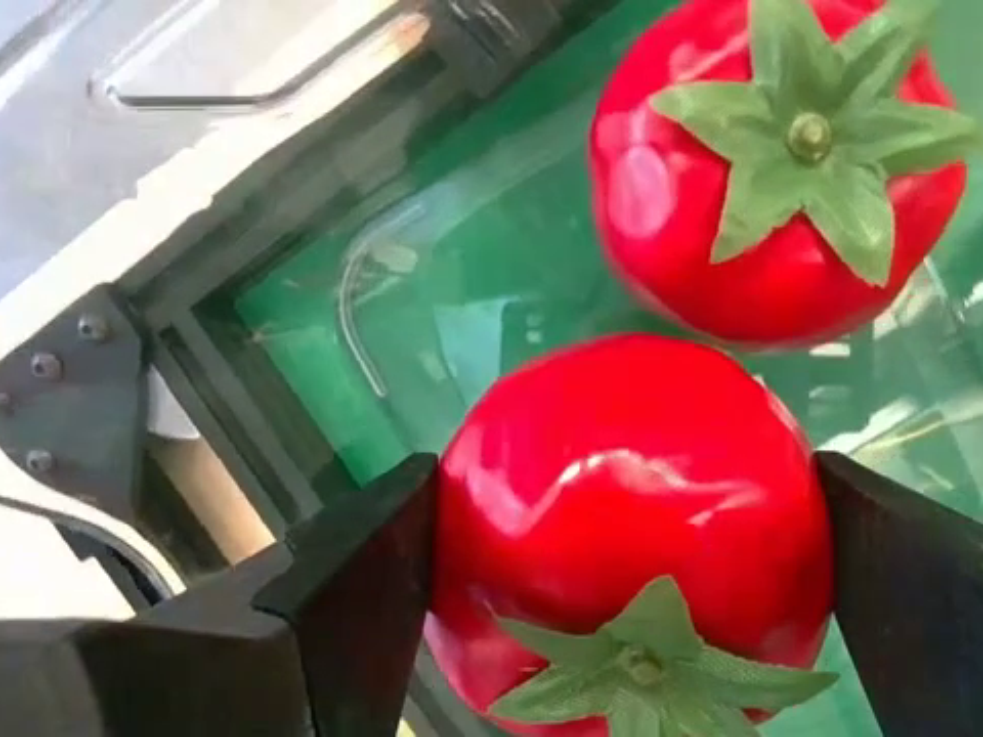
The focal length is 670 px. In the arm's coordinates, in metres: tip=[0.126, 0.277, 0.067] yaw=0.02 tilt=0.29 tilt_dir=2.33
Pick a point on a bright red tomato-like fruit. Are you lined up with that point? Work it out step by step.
Bright red tomato-like fruit: pixel (625, 514)
Where the gripper would land: (629, 490)
Gap right in the picture ≈ 0.002 m
Gap up in the picture ≈ 0.004 m
Picture right, in the arm's axes = (cos(yaw), sin(yaw)) = (cos(0.02), sin(0.02)) = (1.000, 0.020)
Picture up, in the arm's axes = (-sin(yaw), cos(yaw)) = (-0.020, 1.000)
Move = gap right × picture right + gap up × picture up = 0.002 × (1.000, 0.020) + 0.004 × (-0.020, 1.000) = (0.002, 0.004) m
Goal = tip + move = (0.126, 0.277) + (0.002, 0.004) = (0.128, 0.281) m
Length of the move = √(0.002² + 0.004²) = 0.004 m
Lined up (within 0.02 m)? 0.004 < 0.02, so yes
